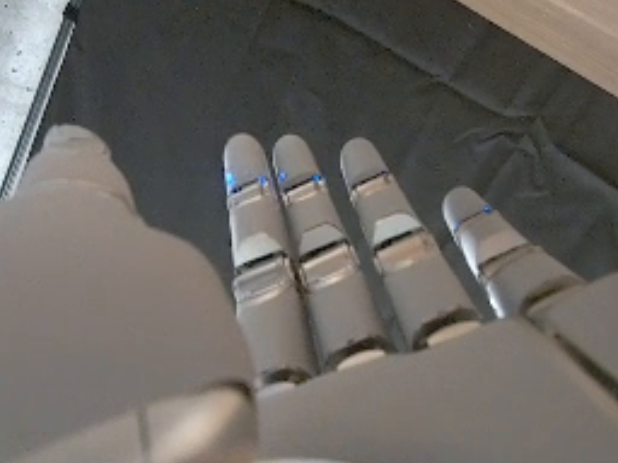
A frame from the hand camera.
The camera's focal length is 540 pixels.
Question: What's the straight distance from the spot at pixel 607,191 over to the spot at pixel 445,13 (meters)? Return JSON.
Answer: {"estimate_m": 0.262}

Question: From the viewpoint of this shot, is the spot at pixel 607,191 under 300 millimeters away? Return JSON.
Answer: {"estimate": false}

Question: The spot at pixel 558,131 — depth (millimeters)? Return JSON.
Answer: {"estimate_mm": 595}

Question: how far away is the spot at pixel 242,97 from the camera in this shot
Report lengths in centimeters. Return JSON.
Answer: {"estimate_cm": 78.4}

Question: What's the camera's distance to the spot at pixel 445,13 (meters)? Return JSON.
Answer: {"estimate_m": 0.650}

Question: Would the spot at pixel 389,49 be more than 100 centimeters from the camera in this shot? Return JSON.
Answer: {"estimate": false}

